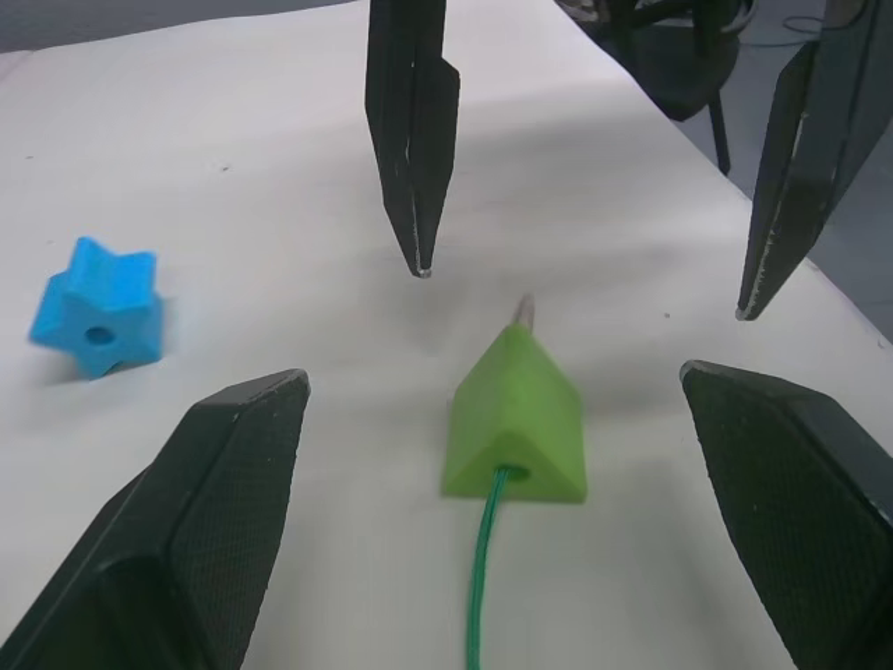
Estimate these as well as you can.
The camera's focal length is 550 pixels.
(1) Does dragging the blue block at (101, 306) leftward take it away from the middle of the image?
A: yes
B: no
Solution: A: yes
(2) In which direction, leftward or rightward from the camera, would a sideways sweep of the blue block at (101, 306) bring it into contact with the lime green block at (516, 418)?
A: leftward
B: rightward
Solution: B: rightward
